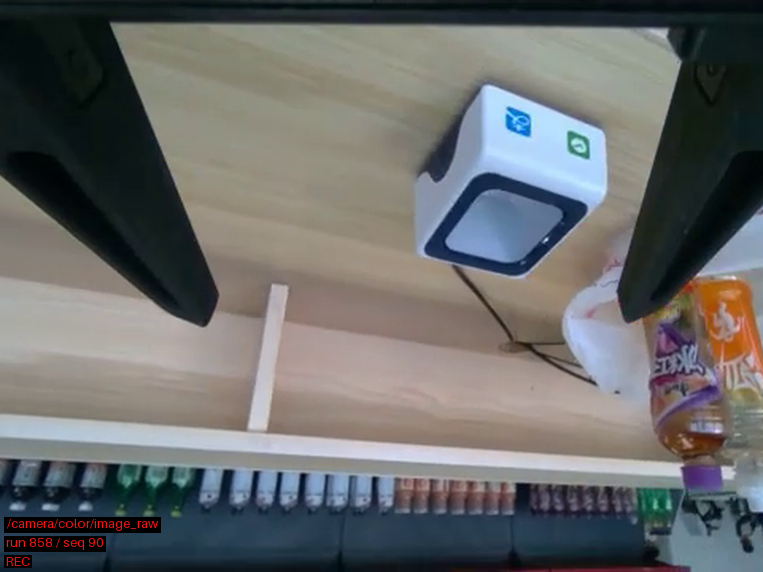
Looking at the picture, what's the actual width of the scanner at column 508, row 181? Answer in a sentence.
The scanner at column 508, row 181 measures 11.2 centimeters across.
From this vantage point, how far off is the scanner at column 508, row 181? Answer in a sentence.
The depth at the scanner at column 508, row 181 is 31.8 centimeters.
